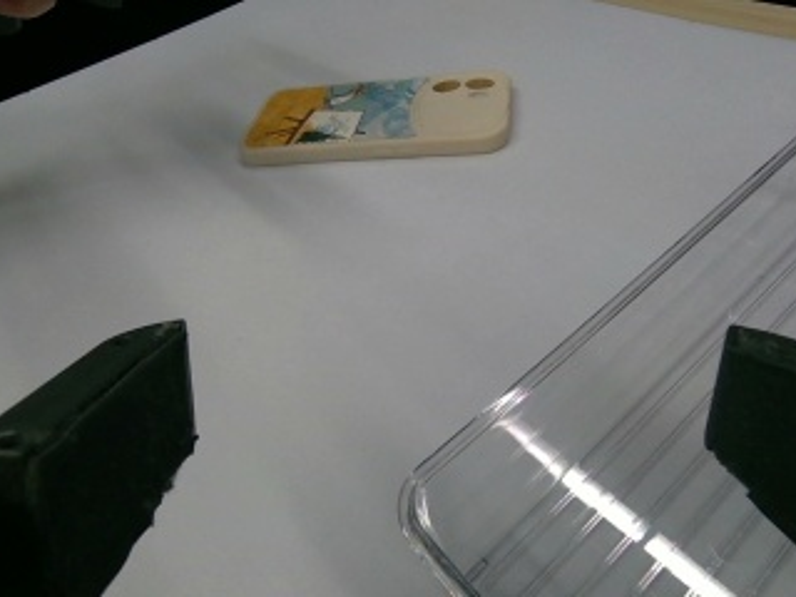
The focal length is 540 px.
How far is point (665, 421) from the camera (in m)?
0.187
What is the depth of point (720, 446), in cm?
8.1
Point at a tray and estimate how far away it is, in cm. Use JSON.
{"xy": [573, 501], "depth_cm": 17.6}
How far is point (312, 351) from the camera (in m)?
0.237
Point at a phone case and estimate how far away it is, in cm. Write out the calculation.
Position in the image: (436, 115)
Opposite edges: (253, 125), (508, 110)
Apparent size = √((508 - 253)² + (125 - 110)²) = 255 px
Physical size ≈ 16.5 cm
Depth = focal length × physical size / apparent size = 540 × 16.5 / 255 = 34.9 cm
